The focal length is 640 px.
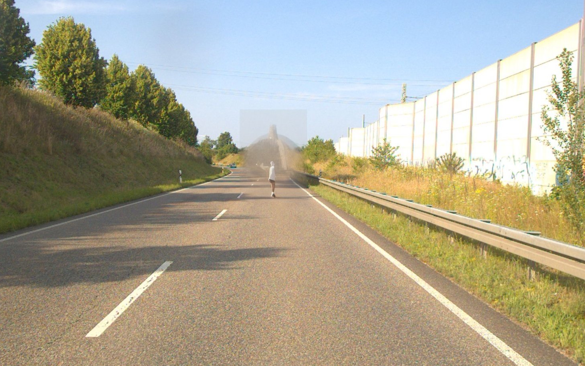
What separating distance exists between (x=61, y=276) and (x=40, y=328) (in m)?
2.76

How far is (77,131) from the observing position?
4201cm

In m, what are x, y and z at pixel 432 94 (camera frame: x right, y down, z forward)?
(11.06, -6.63, 50.86)

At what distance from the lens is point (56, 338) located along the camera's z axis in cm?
566

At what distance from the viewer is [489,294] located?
7.61 metres

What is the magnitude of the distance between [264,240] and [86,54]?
4042 centimetres

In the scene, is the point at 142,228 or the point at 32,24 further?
the point at 32,24

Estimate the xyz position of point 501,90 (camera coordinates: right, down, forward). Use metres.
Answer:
(10.84, -4.55, 33.39)

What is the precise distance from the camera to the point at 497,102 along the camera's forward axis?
3390 cm

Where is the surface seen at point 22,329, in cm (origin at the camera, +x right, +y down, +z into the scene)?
(-245, 127, 589)

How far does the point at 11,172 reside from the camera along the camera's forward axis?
24.2 m

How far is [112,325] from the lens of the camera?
611 cm

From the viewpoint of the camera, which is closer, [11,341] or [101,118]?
[11,341]

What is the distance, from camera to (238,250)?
1147 centimetres

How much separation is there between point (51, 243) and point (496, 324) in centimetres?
849

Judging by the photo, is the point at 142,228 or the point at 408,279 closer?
the point at 408,279

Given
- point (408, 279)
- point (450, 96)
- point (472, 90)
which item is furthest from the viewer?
point (450, 96)

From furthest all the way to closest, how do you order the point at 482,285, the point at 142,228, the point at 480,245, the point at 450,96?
1. the point at 450,96
2. the point at 142,228
3. the point at 480,245
4. the point at 482,285

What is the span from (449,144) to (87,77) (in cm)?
2747

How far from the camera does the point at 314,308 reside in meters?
6.89

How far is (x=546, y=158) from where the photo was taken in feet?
89.1

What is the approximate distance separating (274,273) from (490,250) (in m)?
3.86

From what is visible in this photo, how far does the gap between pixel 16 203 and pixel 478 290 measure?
662 inches
